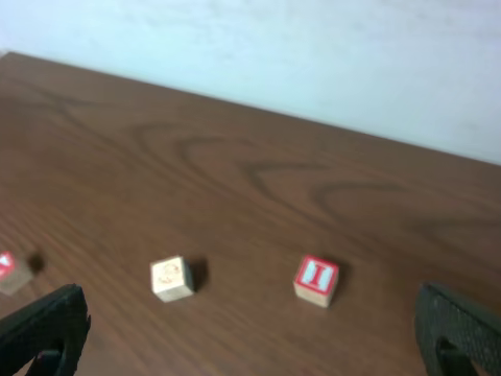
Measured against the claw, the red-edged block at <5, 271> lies left.
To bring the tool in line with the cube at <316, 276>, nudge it right.
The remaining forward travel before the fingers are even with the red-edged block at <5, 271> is 21.3 cm.
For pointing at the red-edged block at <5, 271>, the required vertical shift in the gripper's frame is down.
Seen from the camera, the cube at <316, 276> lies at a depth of 28.6 cm.
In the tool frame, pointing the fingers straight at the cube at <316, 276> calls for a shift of 5.9 cm right and 11.6 cm down.
